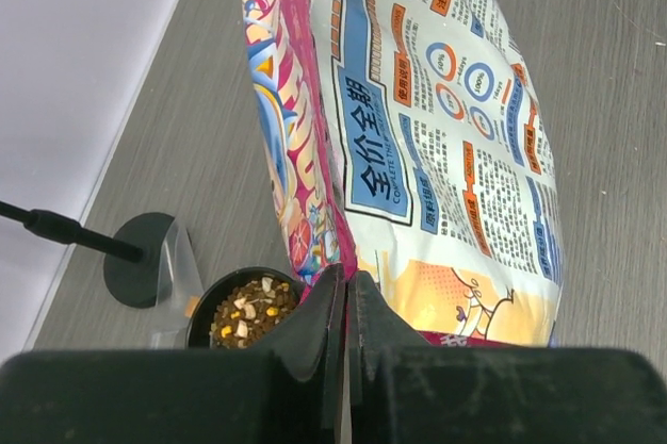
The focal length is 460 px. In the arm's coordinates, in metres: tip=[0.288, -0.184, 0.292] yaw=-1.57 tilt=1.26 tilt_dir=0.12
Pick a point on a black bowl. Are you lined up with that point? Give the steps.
Black bowl: pixel (248, 274)
Going straight down, the gripper lands at: (458, 352)
Offset right in the image ≈ -0.180 m
Offset up in the image ≈ 0.071 m
Image right, in the arm's axes = (cos(yaw), sin(yaw)) = (cos(-1.57), sin(-1.57)) = (0.001, -1.000)
Image up, in the arm's axes = (-sin(yaw), cos(yaw)) = (1.000, 0.001)
Move = offset right × image right + offset up × image up = -0.180 × (0.001, -1.000) + 0.071 × (1.000, 0.001) = (0.071, 0.180) m
Target = tip + move = (0.288, -0.184) + (0.071, 0.180) = (0.359, -0.004) m
Distance to move = √(0.071² + 0.180²) = 0.193 m
Lined up (within 0.02 m)? 0.193 ≥ 0.02, so no
